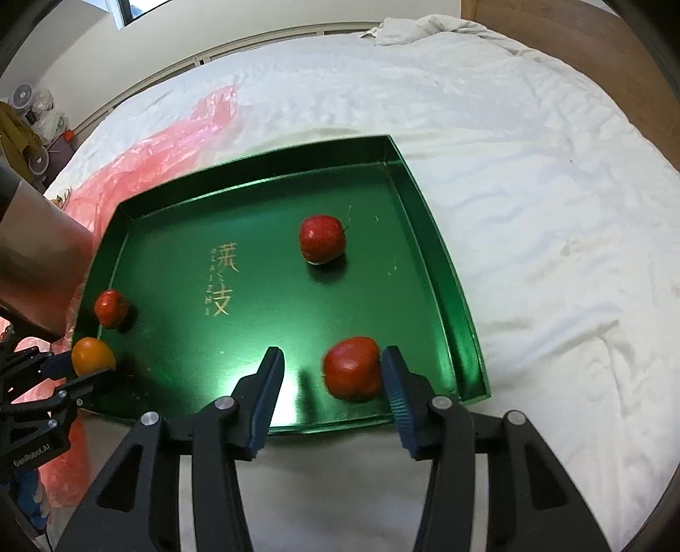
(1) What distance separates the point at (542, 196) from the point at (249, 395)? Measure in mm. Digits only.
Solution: 268
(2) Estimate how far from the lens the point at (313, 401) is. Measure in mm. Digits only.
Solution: 136
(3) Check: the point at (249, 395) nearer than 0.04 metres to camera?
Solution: No.
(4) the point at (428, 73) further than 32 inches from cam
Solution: No.
